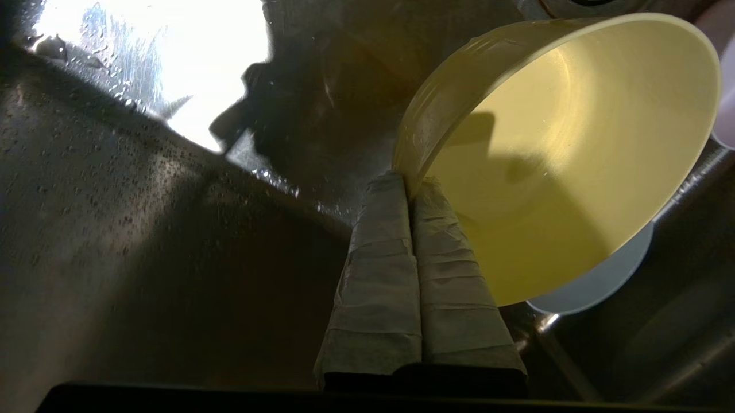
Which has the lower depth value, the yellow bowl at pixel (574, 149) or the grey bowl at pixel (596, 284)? It's the yellow bowl.
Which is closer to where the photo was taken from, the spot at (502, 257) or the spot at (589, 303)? The spot at (502, 257) is closer to the camera.
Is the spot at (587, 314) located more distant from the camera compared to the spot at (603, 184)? Yes
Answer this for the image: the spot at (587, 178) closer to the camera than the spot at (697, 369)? Yes
